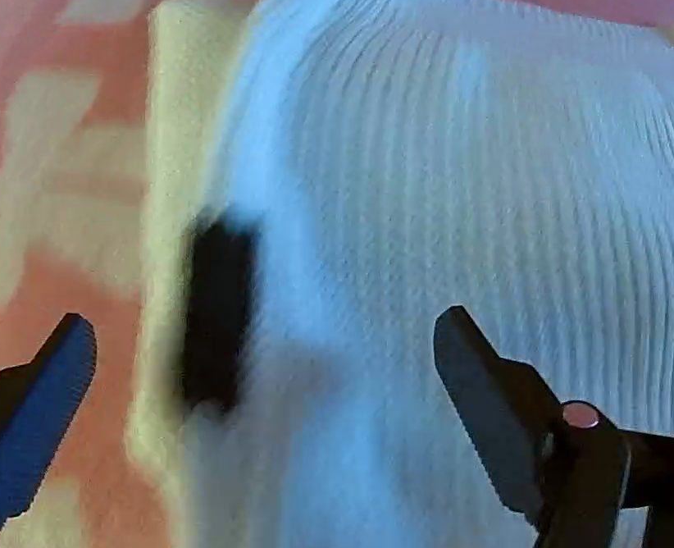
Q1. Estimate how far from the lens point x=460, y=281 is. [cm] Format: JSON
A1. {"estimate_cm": 17.1}

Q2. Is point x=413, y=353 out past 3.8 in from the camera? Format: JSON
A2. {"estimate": true}

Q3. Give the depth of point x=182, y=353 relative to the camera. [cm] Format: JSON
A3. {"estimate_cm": 14.0}

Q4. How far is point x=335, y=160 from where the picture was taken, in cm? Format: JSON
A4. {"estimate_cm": 18.0}

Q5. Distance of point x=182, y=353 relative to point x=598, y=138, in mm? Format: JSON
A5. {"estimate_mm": 193}

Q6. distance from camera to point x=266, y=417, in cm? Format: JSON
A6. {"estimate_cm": 14.1}

